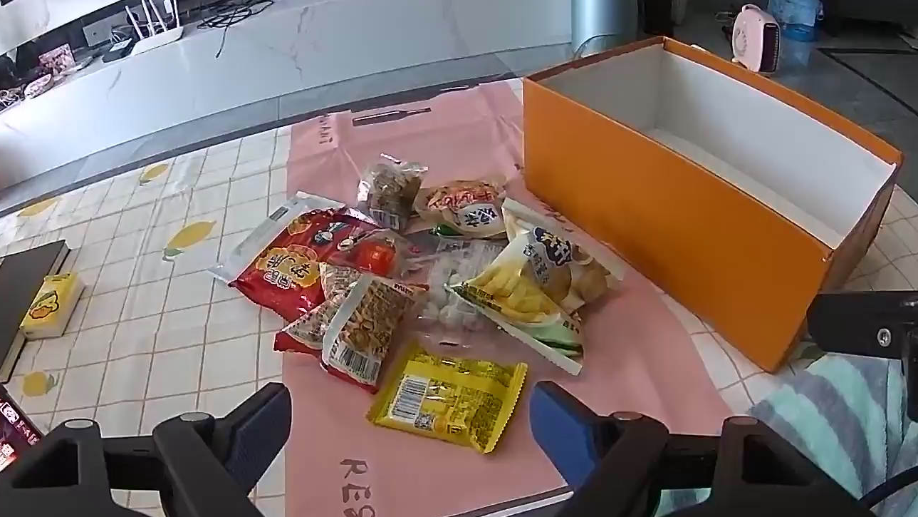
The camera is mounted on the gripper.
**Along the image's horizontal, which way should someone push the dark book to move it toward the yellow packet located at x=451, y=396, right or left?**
right

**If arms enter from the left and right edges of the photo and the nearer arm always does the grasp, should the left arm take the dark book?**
yes

